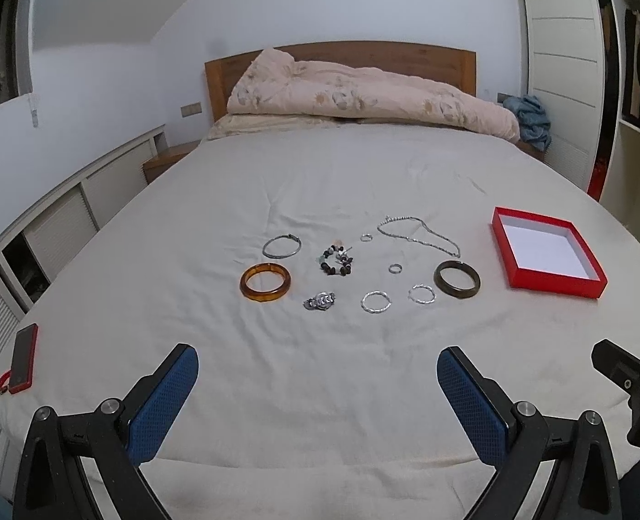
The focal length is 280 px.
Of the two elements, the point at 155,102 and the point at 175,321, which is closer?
the point at 175,321

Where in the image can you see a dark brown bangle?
(456, 278)

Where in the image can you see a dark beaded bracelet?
(336,260)

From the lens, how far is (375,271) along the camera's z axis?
0.420 m

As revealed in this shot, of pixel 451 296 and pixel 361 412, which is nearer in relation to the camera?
pixel 361 412

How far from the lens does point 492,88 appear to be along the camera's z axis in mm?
1489

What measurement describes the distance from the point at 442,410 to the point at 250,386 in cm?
20.5

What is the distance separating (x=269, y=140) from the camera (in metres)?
1.194

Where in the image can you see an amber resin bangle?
[265,281]

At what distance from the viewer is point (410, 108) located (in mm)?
1237

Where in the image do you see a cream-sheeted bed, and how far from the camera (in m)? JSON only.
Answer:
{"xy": [311, 173], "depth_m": 0.782}

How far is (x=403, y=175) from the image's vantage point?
0.732 meters

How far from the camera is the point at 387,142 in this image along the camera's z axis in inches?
40.66

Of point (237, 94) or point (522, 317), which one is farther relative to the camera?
point (237, 94)

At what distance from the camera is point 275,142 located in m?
1.137

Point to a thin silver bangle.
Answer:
[282,245]

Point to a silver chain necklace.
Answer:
[418,234]

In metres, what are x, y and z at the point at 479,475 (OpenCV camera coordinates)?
(0.148, 0.198, 0.171)

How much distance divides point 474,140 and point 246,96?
119.7 cm

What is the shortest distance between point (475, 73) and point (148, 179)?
2382mm

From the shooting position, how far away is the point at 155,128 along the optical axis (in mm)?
1631

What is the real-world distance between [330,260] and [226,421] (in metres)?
0.290

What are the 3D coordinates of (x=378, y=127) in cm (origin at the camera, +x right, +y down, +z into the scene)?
(29.5, -66.7, 128.5)
